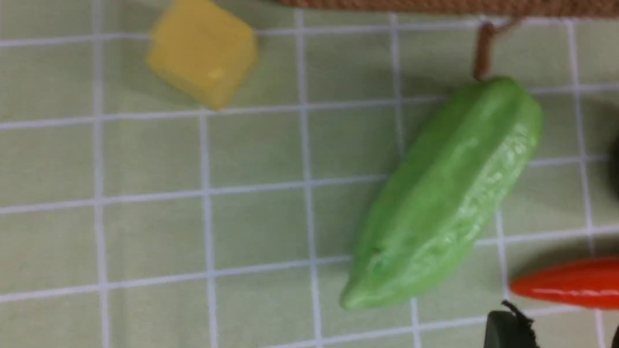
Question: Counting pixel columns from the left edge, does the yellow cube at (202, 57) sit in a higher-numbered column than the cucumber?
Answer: No

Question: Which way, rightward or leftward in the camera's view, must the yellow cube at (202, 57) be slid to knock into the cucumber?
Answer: Rightward

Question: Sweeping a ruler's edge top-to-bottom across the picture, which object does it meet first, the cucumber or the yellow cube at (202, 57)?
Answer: The yellow cube

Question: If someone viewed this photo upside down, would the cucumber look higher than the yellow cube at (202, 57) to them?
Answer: Yes

